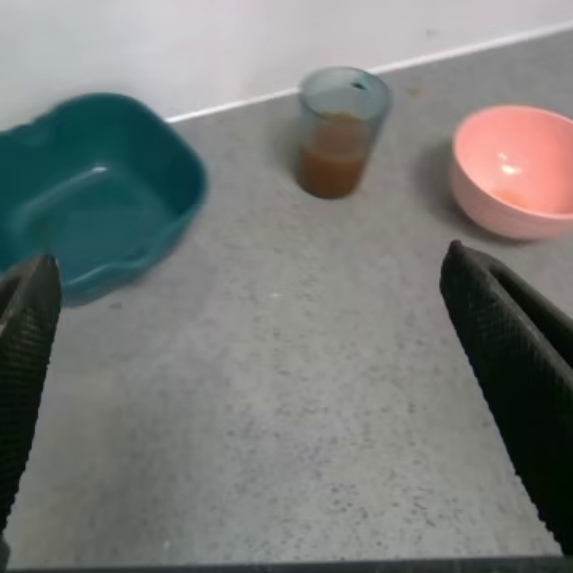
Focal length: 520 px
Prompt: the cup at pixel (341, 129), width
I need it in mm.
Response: About 74 millimeters across.

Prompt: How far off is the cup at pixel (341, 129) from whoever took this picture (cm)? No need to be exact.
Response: Estimated at 46 centimeters.

